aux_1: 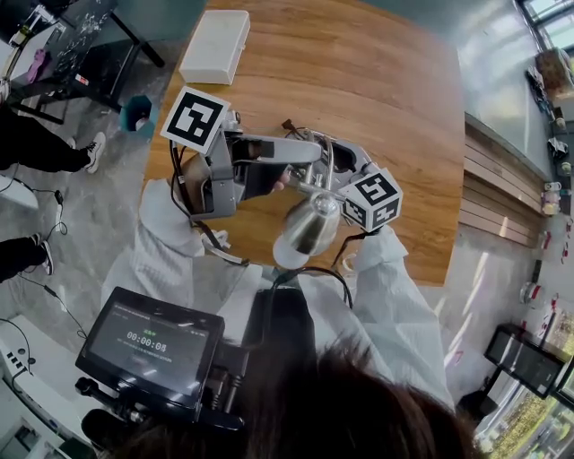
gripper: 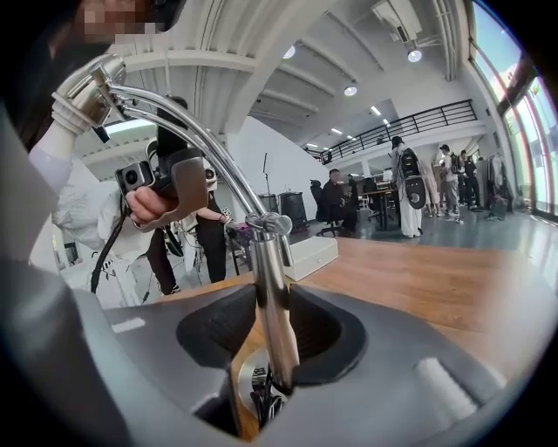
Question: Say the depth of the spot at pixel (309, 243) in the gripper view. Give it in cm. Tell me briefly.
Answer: Around 58cm.

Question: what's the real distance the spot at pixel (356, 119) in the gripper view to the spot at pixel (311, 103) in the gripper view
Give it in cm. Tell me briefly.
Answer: The distance is about 234cm.

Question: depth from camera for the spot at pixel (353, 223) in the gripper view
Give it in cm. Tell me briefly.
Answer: 227cm from the camera.

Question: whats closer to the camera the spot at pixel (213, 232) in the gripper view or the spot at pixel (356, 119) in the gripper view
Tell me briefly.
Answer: Should be the spot at pixel (213, 232) in the gripper view.

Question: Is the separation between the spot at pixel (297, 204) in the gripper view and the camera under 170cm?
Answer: no

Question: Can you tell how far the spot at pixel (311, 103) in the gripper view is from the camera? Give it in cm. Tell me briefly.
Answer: The camera is 511cm from the spot at pixel (311, 103) in the gripper view.

